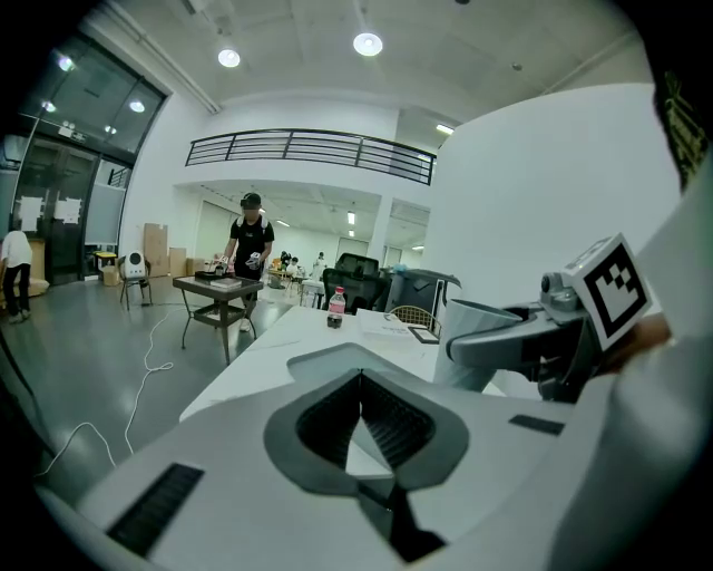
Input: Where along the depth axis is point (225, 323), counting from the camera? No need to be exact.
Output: Maybe 114 cm.
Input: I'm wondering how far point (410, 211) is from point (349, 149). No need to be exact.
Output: About 177 cm apart.
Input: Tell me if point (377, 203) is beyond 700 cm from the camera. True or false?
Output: False.
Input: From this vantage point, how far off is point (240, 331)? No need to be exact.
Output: Somewhere near 178 cm.
